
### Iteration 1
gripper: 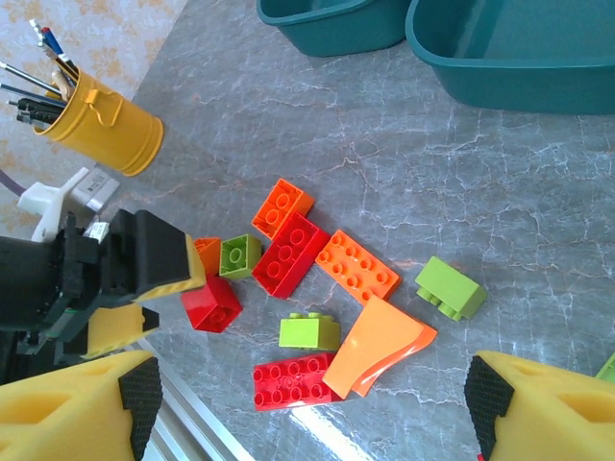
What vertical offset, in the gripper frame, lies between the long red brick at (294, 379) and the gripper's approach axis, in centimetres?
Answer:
13.6 down
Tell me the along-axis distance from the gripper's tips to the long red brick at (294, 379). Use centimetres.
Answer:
11.9

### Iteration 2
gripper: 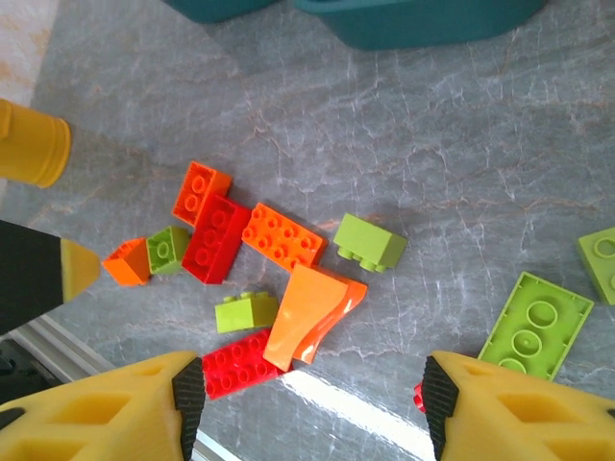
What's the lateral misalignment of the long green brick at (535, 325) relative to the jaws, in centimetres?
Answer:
10.8 to the right

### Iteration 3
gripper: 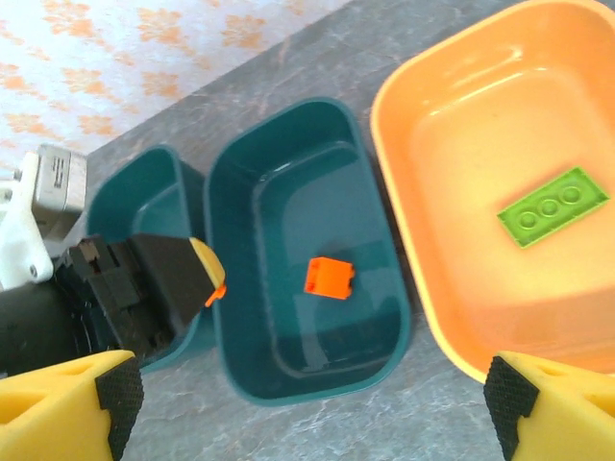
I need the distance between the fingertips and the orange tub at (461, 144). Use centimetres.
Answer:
27.8
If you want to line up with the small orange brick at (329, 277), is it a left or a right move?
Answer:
right
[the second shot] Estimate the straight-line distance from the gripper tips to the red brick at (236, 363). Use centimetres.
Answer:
18.2
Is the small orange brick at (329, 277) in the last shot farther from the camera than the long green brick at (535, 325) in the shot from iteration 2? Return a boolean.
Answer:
True
